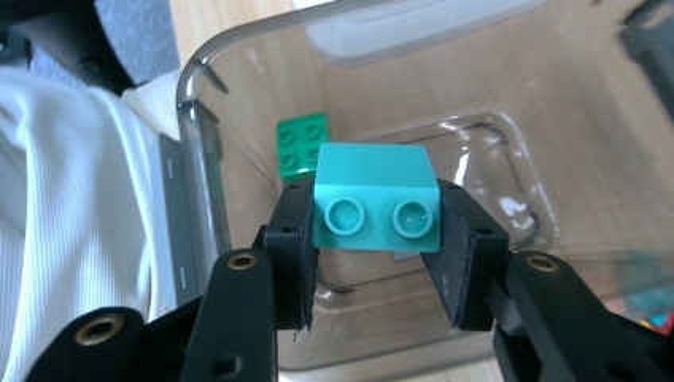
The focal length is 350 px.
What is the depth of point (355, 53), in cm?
29.9
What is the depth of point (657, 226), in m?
0.255
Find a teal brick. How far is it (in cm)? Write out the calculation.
Location: (375, 188)
Edge pixels: (315, 197), (439, 197)
Span in pixels = 439 - 315 = 124 px
True span: about 3.4 cm
Depth = focal length * true span / span in pixels = 350 * 3.4 / 124 = 9.6 cm
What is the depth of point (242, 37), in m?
0.163
